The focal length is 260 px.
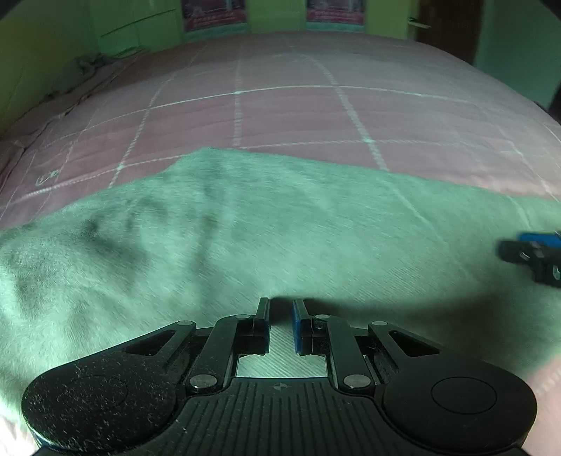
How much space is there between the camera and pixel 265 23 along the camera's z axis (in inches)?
48.38

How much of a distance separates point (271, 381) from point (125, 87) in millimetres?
728

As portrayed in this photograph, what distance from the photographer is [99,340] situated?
0.13 m

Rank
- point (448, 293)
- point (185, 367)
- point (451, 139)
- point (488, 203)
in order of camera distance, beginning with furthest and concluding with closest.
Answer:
point (451, 139) → point (488, 203) → point (448, 293) → point (185, 367)

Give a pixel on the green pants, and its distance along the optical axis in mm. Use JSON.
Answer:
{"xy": [280, 228], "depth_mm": 184}

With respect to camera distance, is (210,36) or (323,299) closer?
(323,299)

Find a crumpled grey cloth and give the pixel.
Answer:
[83, 66]

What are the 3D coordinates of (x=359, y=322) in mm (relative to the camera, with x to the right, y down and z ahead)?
(46, 51, 142)

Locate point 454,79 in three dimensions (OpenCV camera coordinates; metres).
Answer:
(0.473, -0.432, 0.484)

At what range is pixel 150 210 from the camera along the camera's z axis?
0.661ft

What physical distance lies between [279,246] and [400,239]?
89 mm

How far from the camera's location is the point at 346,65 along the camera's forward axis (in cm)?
46.4

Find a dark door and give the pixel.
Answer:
[448, 27]

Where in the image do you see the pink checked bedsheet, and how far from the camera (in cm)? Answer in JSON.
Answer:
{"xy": [280, 116], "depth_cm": 30.5}

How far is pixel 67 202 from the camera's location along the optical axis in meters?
0.24

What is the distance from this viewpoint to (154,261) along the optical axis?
0.17 meters

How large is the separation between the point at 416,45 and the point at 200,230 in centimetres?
131.4

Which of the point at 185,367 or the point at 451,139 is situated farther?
the point at 451,139

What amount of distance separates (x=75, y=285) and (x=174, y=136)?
0.22 metres

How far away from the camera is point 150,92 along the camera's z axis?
1.400 ft

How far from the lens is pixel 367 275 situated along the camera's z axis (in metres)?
0.16
